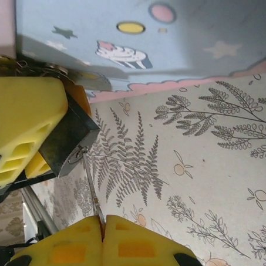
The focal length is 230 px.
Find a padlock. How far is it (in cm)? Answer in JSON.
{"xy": [67, 141], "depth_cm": 10.0}
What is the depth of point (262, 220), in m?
0.114
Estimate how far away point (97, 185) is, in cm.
26.7
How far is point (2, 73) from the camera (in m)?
0.112
